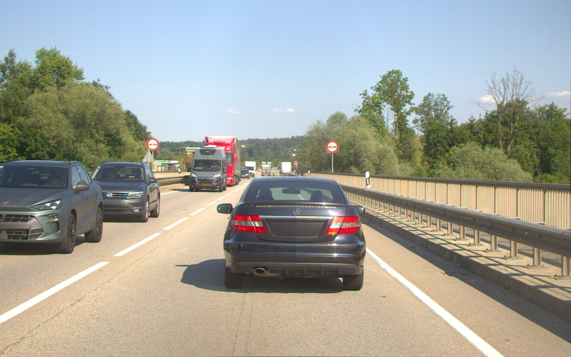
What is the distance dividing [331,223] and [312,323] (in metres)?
1.33

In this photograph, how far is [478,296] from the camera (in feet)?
41.7

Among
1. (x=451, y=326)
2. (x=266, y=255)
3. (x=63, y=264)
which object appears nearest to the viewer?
(x=451, y=326)

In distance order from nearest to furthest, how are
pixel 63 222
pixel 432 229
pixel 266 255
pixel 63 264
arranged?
pixel 266 255 → pixel 63 264 → pixel 63 222 → pixel 432 229

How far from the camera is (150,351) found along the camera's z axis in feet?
27.9

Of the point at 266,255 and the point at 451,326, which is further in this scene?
the point at 266,255

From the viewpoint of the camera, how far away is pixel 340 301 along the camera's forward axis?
38.9 feet

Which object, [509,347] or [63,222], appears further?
[63,222]

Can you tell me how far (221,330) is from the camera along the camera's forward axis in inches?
377

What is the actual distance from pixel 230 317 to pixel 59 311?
6.08 feet

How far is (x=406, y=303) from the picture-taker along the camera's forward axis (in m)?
11.9

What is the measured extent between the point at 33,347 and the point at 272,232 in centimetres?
334

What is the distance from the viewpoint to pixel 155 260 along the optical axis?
55.8 ft

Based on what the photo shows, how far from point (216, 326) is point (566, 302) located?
3.78 m

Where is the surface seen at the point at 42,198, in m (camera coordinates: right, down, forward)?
(-4.01, 0.39, 16.91)

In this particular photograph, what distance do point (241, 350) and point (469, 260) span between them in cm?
792

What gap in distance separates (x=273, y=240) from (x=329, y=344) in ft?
7.66

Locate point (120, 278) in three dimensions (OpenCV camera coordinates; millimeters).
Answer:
(-2244, 1420, 14034)

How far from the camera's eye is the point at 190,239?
22.1 meters

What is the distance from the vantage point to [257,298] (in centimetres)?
1209

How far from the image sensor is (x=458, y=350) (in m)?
8.81

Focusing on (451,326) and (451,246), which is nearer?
(451,326)

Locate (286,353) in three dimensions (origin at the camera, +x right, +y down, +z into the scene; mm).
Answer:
(27, 1475, 8453)
